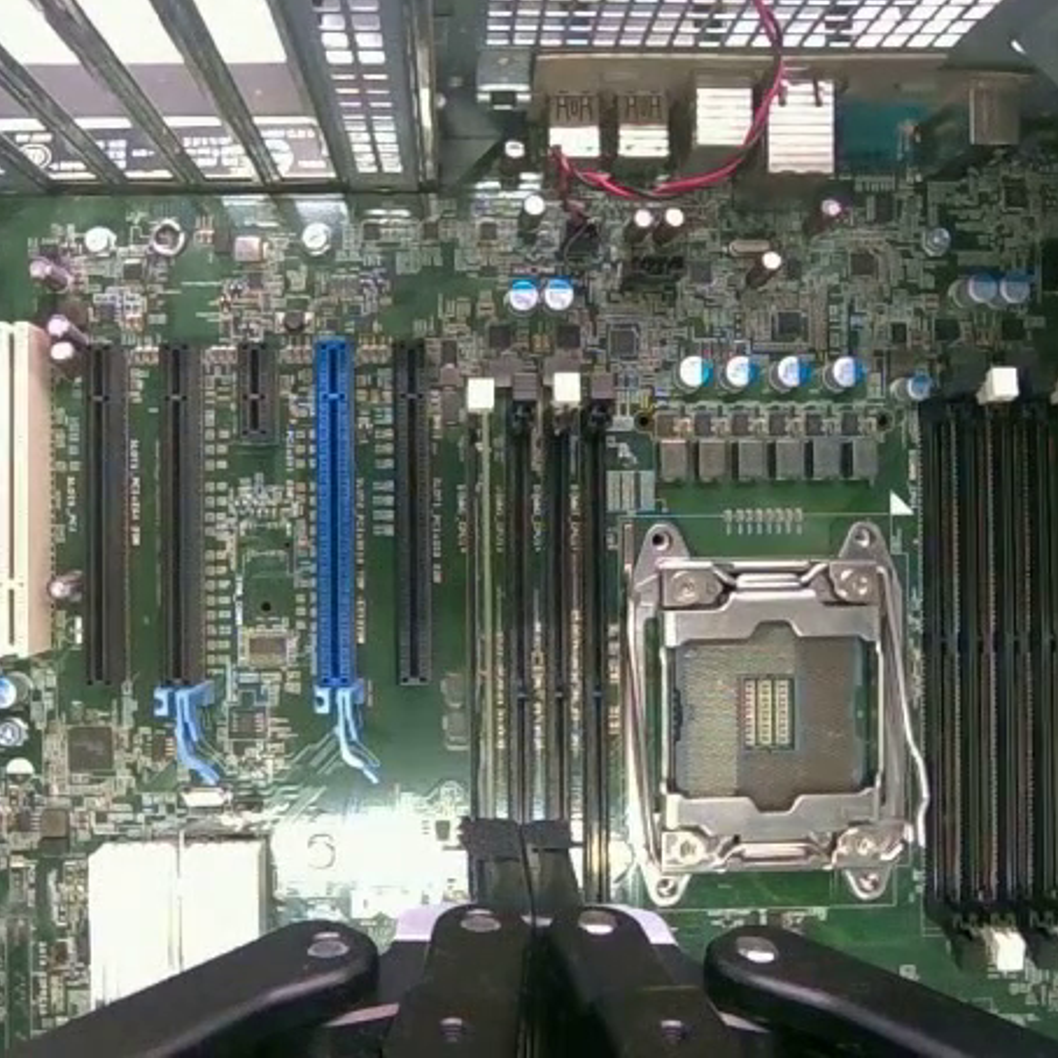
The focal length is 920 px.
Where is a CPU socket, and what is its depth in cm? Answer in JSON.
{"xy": [772, 753], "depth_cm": 24.6}
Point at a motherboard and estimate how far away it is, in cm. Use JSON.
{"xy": [369, 523], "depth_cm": 24.7}
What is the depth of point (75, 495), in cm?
24.5
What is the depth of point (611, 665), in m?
0.248
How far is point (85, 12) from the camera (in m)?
0.162
